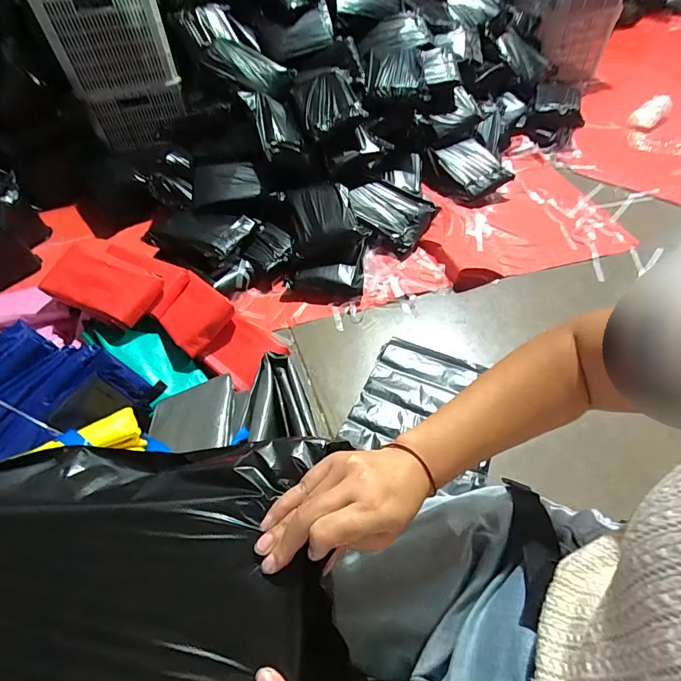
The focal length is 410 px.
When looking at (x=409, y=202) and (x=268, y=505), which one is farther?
(x=409, y=202)

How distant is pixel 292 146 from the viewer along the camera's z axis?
4.523 ft

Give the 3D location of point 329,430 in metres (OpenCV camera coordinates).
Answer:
(-0.027, 0.216, 0.983)

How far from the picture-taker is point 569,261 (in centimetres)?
132.2

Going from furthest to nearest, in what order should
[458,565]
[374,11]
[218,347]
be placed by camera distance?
1. [374,11]
2. [218,347]
3. [458,565]

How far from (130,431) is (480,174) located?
142.6 centimetres

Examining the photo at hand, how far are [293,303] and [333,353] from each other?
0.22m

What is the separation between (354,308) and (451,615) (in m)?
0.91

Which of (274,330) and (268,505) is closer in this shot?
(268,505)

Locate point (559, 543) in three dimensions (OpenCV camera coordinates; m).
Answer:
(0.203, 0.188, 0.382)

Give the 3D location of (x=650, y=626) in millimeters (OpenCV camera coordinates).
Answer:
(140, 129, 186)

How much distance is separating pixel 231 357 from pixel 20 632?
2.713 feet

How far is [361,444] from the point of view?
0.94m

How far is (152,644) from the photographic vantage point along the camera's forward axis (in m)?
0.26

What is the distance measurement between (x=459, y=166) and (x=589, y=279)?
64.7cm

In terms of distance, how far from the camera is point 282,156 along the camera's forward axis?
1.35 m

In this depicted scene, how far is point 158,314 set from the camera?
1081 millimetres

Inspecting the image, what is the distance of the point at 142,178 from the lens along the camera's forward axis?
1.46 metres

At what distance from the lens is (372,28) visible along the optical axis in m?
1.74

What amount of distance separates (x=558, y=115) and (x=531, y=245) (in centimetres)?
70.1

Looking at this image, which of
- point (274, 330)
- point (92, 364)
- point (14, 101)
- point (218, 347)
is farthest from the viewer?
point (14, 101)

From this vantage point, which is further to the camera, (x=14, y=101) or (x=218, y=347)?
(x=14, y=101)

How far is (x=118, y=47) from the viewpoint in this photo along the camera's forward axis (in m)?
1.51
